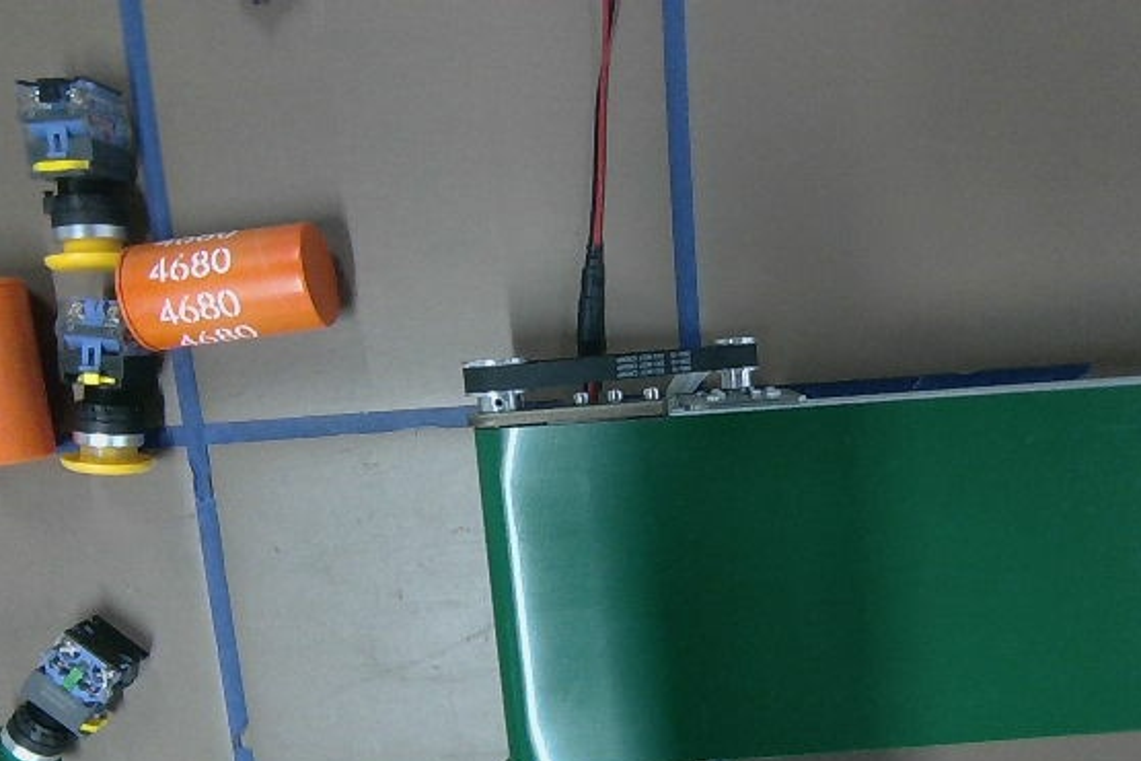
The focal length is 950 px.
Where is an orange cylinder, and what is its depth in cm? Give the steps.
Position in the image: (237, 286)
Endpoints: (119, 300), (333, 273)
Size in the image = √((333 - 119)² + (300 - 273)²) = 216 px
Real size ≈ 8.9 cm
Depth = focal length · real size / size in the image = 950 · 8.9 / 216 = 39.1 cm
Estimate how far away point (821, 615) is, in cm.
39.4
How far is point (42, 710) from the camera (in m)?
0.456
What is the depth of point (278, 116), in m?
0.431
